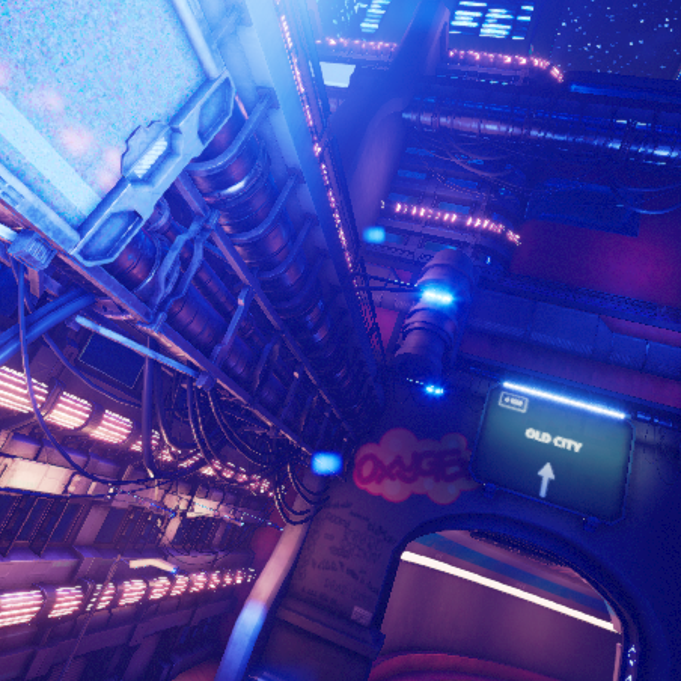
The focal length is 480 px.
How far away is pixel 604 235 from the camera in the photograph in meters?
41.8

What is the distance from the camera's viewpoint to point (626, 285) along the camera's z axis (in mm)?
39732

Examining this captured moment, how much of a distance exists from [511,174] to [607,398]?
25194 mm

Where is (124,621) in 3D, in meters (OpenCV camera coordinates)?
(-7.85, 10.22, 17.99)

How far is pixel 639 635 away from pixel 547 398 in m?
12.5

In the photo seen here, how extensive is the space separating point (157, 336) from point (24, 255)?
393 centimetres

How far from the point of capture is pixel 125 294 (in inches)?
291

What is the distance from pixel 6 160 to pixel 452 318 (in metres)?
23.7

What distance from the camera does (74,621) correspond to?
50.6 feet

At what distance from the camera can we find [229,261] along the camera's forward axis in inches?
400

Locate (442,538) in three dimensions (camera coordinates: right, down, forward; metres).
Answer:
(8.22, 15.85, 38.74)

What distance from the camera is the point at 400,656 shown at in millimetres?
36602

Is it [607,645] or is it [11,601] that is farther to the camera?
[607,645]

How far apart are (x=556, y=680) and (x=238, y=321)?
60.1 m

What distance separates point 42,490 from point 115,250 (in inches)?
370

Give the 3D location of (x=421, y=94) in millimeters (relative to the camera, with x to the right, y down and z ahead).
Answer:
(7673, -23320, 44935)

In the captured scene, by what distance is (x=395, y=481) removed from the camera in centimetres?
2667

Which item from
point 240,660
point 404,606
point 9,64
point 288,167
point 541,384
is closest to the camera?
point 9,64

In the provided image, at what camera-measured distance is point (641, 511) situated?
24.1 metres

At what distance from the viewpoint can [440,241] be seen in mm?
43909

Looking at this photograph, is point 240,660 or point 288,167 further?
point 240,660

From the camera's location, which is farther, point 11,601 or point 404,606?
point 404,606

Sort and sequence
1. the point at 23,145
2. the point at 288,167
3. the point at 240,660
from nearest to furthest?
the point at 23,145 < the point at 288,167 < the point at 240,660
